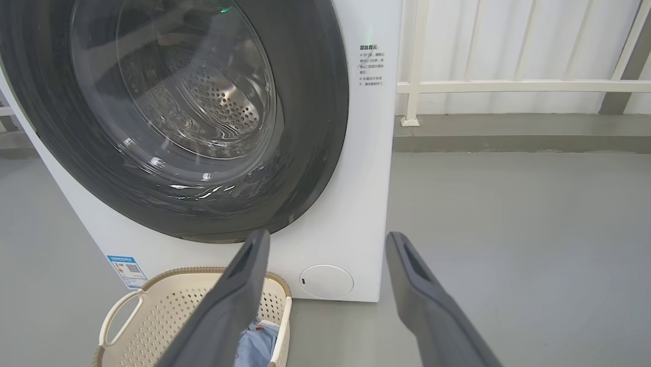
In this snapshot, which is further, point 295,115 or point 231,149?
point 231,149

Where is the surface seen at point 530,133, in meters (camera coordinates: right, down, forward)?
(0.771, -0.187, 1.130)

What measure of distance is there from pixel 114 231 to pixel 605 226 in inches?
45.61

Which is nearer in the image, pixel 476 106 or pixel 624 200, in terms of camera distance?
pixel 624 200

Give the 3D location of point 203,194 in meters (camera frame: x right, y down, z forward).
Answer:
(-0.192, 0.018, 0.463)

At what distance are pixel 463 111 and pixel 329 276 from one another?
3.523 feet

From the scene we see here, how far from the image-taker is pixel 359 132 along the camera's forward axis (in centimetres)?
40.3

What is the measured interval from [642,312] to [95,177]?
1018 mm

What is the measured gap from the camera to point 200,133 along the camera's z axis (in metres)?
0.481

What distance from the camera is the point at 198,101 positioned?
1.500 feet

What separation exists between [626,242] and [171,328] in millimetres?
1064

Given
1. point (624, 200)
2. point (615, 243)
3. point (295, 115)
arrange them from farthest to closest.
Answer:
point (624, 200) → point (615, 243) → point (295, 115)

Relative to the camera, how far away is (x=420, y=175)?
105.1 centimetres

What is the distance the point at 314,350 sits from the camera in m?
0.537

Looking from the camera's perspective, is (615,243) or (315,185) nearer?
(315,185)

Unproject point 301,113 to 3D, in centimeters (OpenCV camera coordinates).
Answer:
(-3.0, -8.7, 37.4)

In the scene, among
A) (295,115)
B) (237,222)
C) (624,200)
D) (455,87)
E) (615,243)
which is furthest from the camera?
(455,87)

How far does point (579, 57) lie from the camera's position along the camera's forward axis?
107.1 cm

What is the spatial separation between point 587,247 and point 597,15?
85.6 cm

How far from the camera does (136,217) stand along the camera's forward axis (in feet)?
1.576

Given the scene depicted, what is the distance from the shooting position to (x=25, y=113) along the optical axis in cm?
40.0

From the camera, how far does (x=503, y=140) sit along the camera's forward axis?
3.741 feet

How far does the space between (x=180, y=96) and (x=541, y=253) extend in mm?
836
